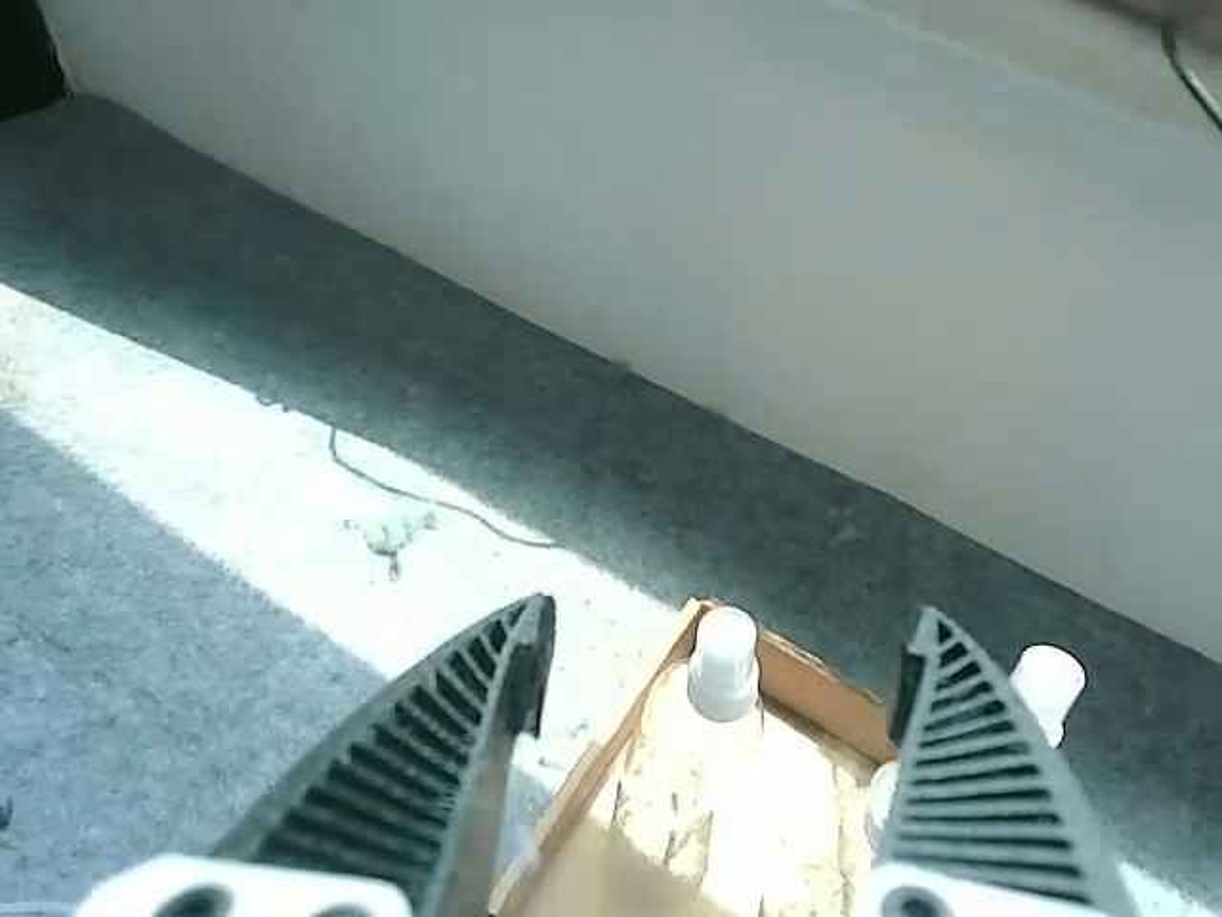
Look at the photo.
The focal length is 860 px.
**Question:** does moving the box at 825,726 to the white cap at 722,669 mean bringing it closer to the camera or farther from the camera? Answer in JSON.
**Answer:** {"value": "closer"}

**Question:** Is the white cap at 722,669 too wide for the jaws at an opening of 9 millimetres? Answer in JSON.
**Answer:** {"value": true}

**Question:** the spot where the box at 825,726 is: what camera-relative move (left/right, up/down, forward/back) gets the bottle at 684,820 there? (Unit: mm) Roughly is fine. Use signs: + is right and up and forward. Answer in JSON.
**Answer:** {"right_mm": 64, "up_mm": 29, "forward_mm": 28}

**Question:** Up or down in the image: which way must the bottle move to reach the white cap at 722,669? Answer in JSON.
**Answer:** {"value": "up"}

